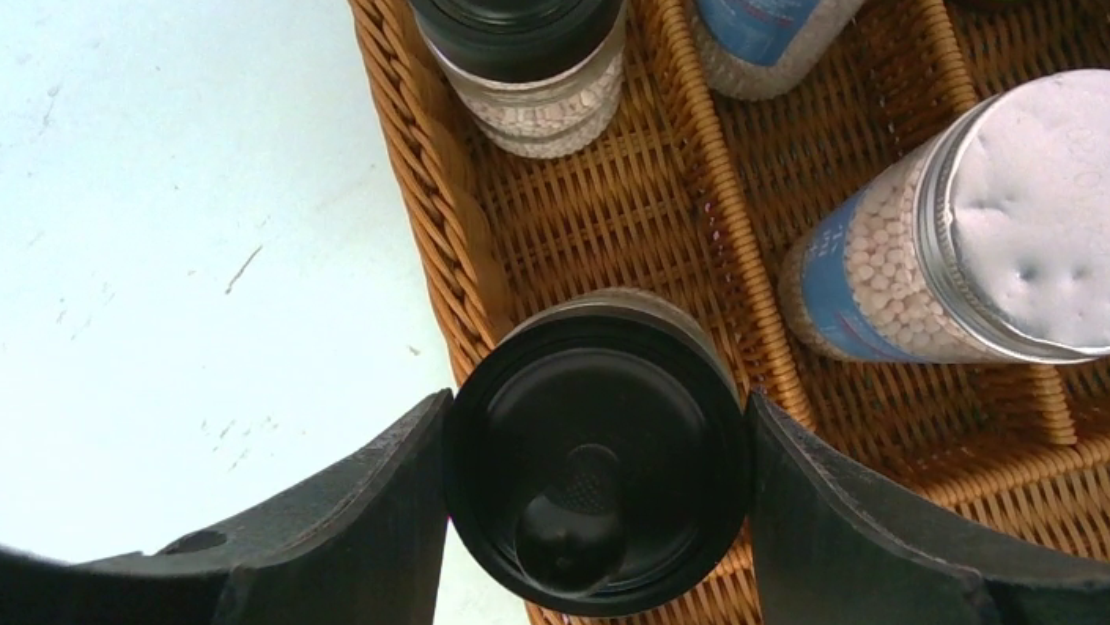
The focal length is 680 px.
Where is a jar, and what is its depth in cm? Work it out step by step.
Position in the image: (1030, 247)
Edge pixels: (972, 111), (1040, 361)
Span in pixels = sqrt((1040 - 972)^2 + (361 - 111)^2) = 259 px
Actual span: about 5.2 cm
Depth = focal length * actual span / span in pixels = 680 * 5.2 / 259 = 13.7 cm
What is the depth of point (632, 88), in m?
0.284
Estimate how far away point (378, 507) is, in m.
0.090
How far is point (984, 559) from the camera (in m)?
0.064
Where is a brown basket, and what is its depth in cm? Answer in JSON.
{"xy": [1104, 457], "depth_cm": 22.1}
